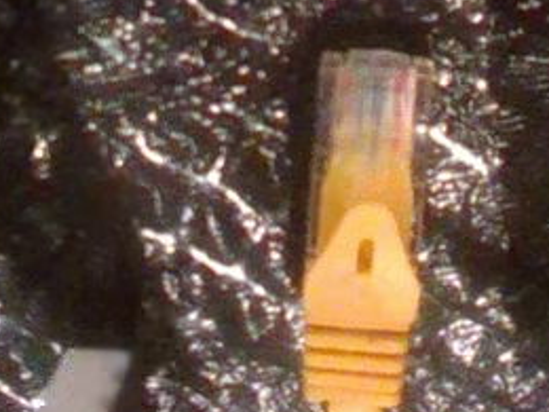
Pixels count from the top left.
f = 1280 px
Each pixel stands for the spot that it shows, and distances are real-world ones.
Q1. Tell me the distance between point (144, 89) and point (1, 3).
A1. 1.7 cm

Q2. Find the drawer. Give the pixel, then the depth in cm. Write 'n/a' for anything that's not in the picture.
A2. n/a

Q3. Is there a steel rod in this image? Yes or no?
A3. no

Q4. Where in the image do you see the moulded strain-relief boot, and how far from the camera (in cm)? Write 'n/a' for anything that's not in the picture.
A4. (360, 326), 13.4 cm

